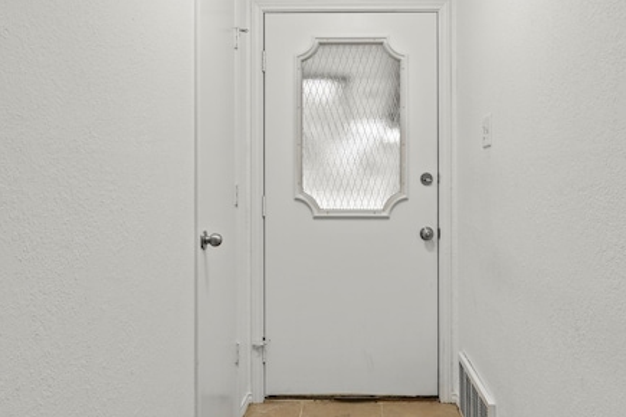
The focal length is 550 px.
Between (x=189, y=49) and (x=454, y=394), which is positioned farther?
(x=454, y=394)

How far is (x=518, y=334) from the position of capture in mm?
1691

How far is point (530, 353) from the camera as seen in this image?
1.57 m

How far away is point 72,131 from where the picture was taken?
1096 millimetres

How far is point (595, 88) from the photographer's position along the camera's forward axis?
43.1 inches

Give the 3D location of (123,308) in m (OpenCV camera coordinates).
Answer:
(-0.44, 0.23, 1.35)

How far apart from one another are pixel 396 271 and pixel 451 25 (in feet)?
4.15

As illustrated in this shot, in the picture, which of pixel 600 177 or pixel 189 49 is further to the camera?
pixel 189 49

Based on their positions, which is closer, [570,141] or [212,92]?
[570,141]

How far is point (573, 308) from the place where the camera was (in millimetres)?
1238

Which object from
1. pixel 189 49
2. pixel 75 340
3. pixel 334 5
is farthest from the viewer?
pixel 334 5

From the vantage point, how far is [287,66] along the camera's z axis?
9.17ft

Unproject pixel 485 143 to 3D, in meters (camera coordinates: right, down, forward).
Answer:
(0.66, -0.25, 2.08)

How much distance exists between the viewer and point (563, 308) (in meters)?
1.31

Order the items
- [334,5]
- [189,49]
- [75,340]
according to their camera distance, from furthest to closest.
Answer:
[334,5] → [189,49] → [75,340]

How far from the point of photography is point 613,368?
104 cm

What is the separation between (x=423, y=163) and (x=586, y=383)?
66.3 inches

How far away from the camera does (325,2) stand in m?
2.74

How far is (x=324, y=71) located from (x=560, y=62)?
1.62 m

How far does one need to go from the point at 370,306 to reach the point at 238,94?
1.23 meters

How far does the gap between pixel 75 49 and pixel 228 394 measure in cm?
174

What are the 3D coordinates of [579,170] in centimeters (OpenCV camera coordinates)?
(59, -8, 119)

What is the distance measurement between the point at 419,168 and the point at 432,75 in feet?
1.56
